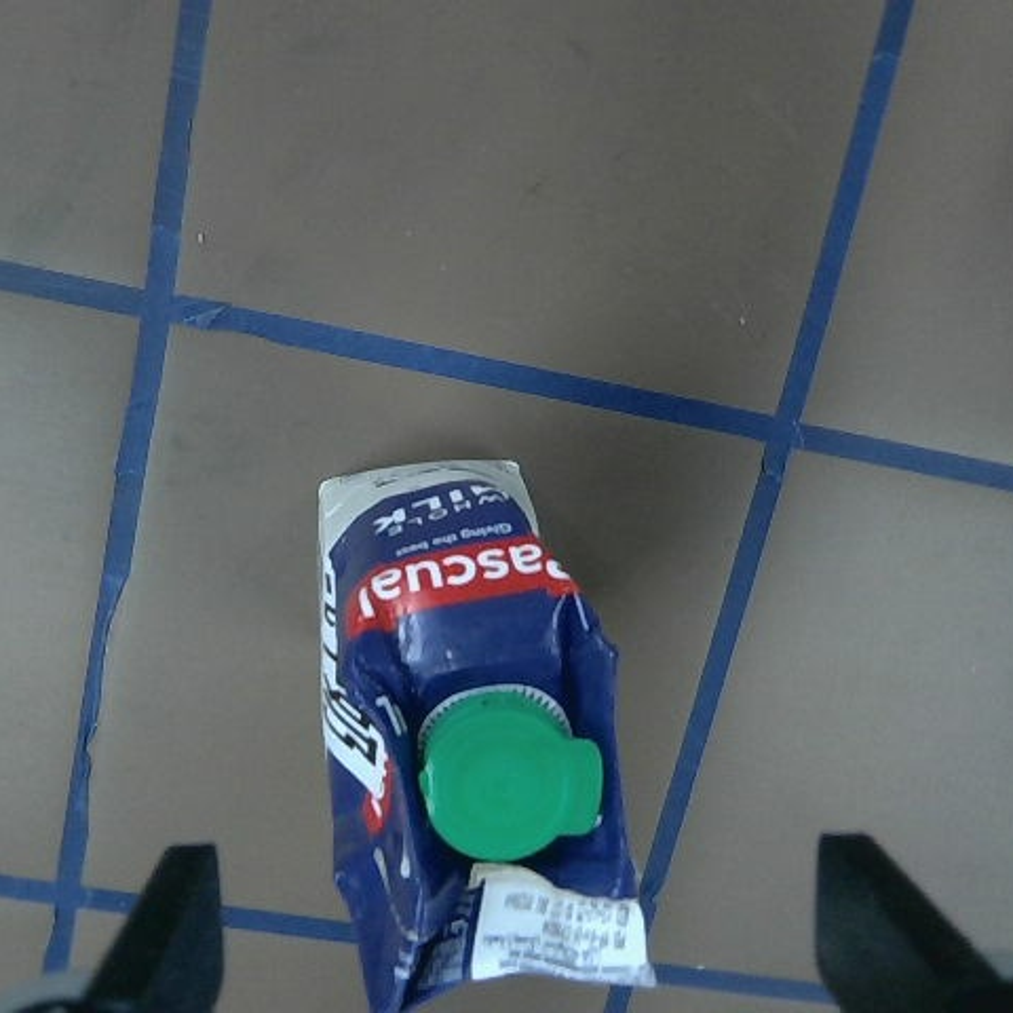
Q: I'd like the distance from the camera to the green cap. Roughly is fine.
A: about 7 in
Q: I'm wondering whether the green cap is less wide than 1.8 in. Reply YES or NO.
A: YES
